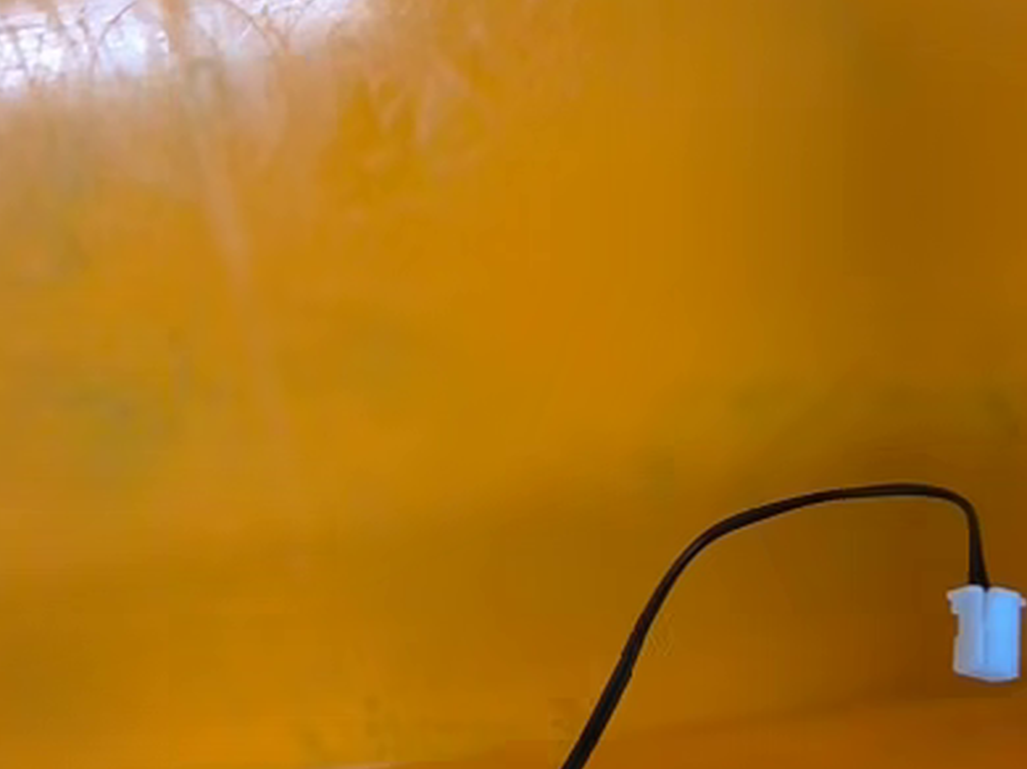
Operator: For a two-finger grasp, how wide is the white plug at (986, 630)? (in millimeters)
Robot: 13 millimeters
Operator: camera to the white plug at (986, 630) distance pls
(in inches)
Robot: 7.7 inches
